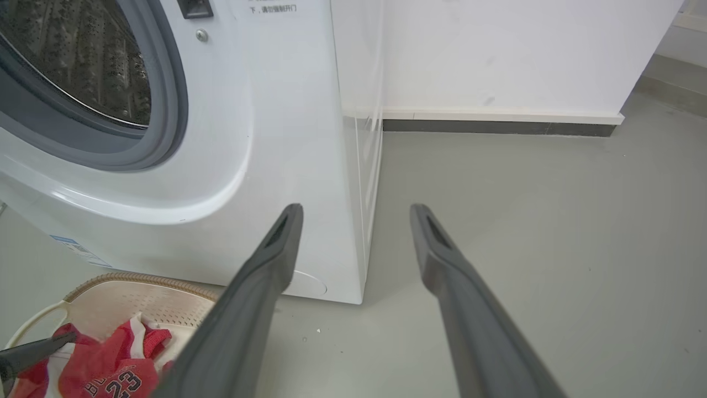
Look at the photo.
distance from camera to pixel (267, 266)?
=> It's 8 cm away.
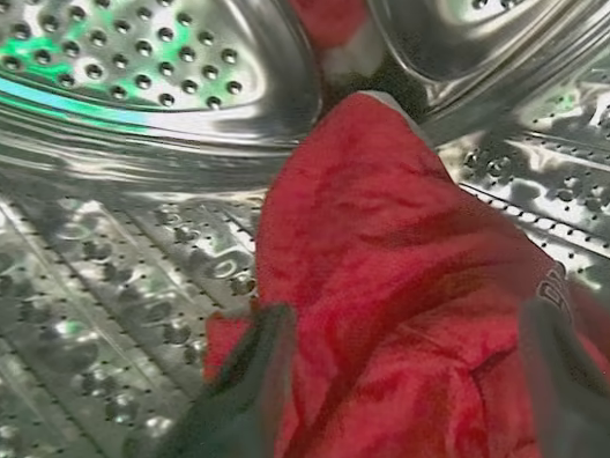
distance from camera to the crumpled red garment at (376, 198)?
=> It's 26 cm away.
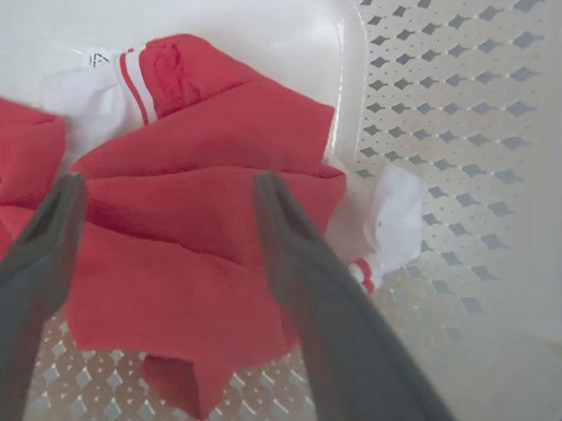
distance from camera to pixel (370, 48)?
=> It's 26 cm away.
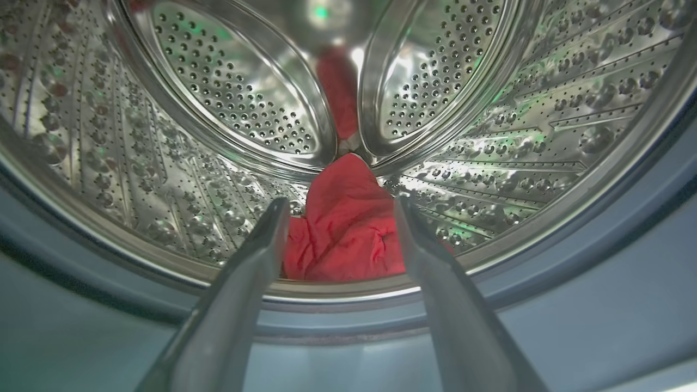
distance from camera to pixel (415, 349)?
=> It's 18 cm away.
